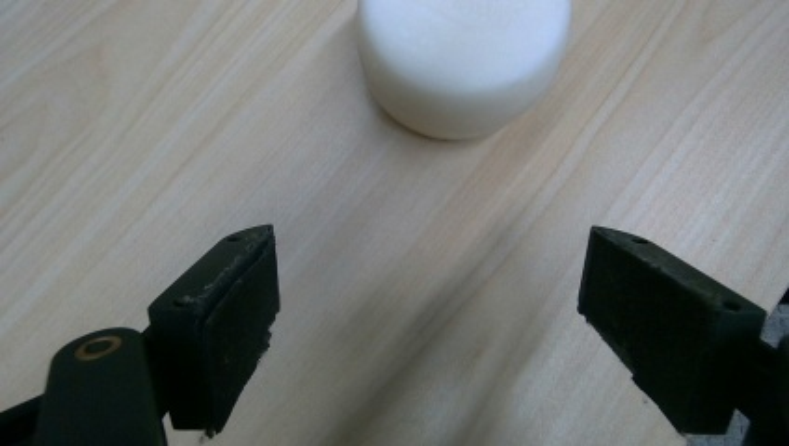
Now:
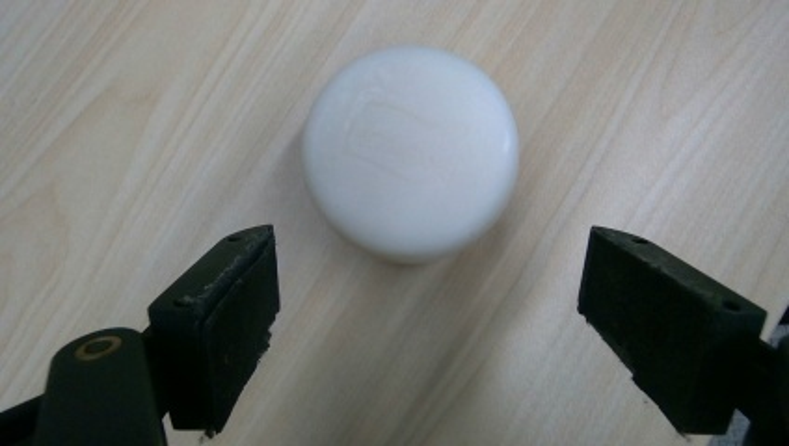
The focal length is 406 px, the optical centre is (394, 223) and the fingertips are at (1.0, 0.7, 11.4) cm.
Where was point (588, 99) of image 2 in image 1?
[631, 17]
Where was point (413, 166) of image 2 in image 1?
[468, 12]
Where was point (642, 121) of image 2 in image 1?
[682, 43]
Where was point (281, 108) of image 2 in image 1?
[333, 0]
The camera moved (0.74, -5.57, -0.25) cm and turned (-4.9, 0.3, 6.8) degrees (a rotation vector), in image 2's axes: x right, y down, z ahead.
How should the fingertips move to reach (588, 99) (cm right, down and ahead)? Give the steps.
Match in image 1: (631, 17)
Lens distortion: small
With the camera's turn undone = (631, 17) rotated by (4.9, -0.3, -6.8) degrees = (611, -56)
Parallax in y = -56 − 99 = -155 px
Pixels from centre = -56 − 223 = -279 px
Depth = (focal length × move down − pixels from centre × move ahead) / parallax = (406 × (-5.57) − (-279) × (-0.25)) / (-155) = (-2261.42 − 69.75) / (-155) = -2331.17 / (-155) = 15.0 cm
Right of the camera = (x − centre x) × depth / focal length = (588 − 394) × 15.0 / 406 = 7.2 cm
Down from the camera = (y − centre y) × depth / focal length = (99 − 223) × 15.0 / 406 = -4.6 cm
From the fingertips = (right, down, depth) − fingertips = (7.2, -4.6, 15.0) − (1.0, 0.7, 11.4) = (6.2, -5.3, 3.6) cm
Between the fingers? no
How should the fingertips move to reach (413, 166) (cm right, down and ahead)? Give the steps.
Match in image 1: (468, 12)
Lens distortion: small
With the camera's turn undone = (468, 12) rotated by (4.9, -0.3, -6.8) degrees = (441, -42)
Parallax in y = -42 − 166 = -208 px
Pixels from centre = -42 − 223 = -265 px
Depth = (focal length × move down − pixels from centre × move ahead) / parallax = (406 × (-5.57) − (-265) × (-0.25)) / (-208) = (-2261.42 − 66.25) / (-208) = -2327.67 / (-208) = 11.2 cm
Right of the camera = (x − centre x) × depth / focal length = (413 − 394) × 11.2 / 406 = 0.5 cm
Down from the camera = (y − centre y) × depth / focal length = (166 − 223) × 11.2 / 406 = -1.6 cm
From the fingertips = (right, down, depth) − fingertips = (0.5, -1.6, 11.2) − (1.0, 0.7, 11.4) = (-0.5, -2.3, -0.2) cm
Between the fingers? no
